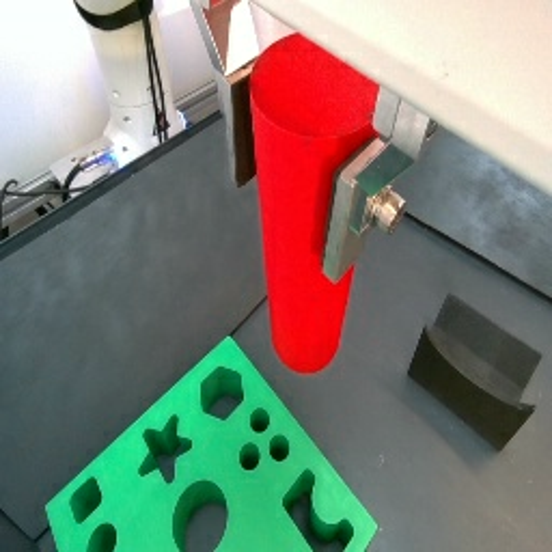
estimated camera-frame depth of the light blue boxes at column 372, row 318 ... not in frame
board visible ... Y
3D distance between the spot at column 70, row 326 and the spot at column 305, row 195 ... 352 mm
